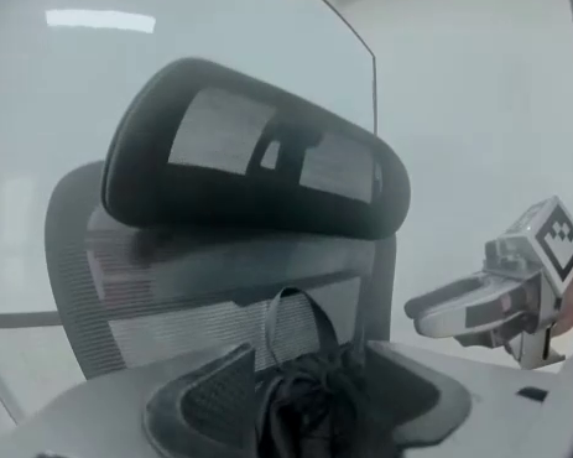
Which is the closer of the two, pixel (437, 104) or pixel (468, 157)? Pixel (468, 157)
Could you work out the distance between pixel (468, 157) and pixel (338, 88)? About 48.2 cm
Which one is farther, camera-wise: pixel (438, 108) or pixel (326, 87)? Pixel (438, 108)
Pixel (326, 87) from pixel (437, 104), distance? About 47.4 cm
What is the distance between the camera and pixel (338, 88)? About 48.2 cm
